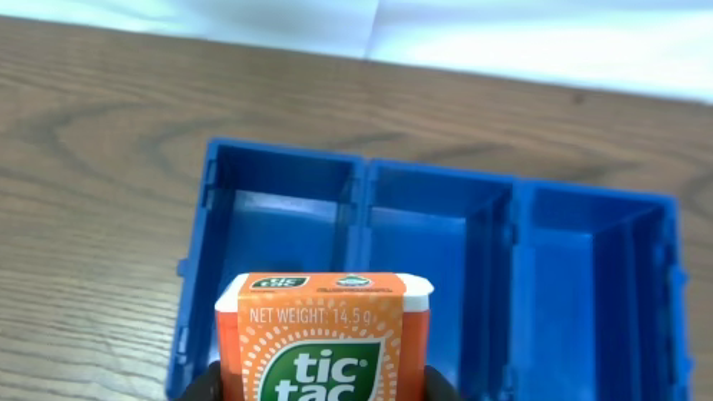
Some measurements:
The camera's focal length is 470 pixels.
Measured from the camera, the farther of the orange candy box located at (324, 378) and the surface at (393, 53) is the surface at (393, 53).
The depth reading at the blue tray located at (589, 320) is 36.7 cm.
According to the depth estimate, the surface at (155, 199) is 35.2 cm from the camera.
